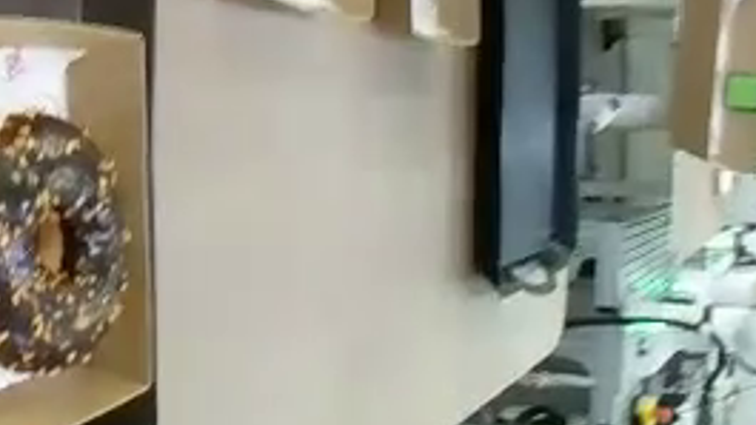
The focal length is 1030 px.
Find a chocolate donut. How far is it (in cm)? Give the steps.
Pixel: (29, 232)
Edges: (27, 115), (27, 372)
Size in pixels = 372 − 115 = 257 px
True size ≈ 8.9 cm
Depth = focal length × true size / size in pixels = 1030 × 8.9 / 257 = 35.7 cm
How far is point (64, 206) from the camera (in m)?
0.363
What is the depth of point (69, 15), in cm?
40.3
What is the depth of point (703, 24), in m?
0.588
